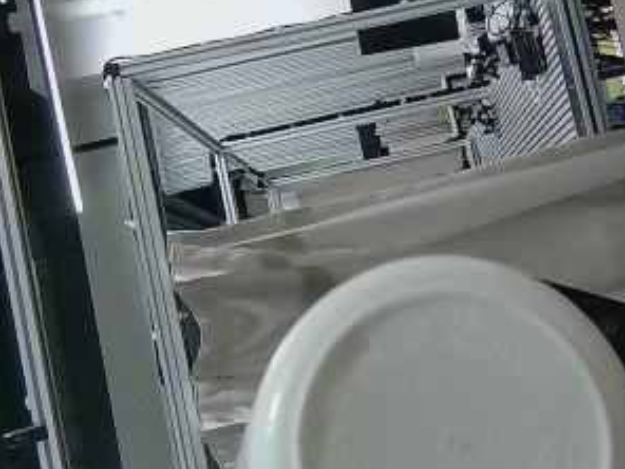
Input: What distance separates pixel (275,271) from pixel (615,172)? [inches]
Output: 28.1 in.
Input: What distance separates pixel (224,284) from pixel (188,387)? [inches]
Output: 8.6 in.
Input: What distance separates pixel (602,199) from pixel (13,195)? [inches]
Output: 44.3 in.
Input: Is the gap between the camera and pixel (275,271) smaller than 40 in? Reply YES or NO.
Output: NO.
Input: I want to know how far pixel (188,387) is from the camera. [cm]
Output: 200.9 cm.
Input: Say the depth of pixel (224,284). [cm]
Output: 200.4 cm.
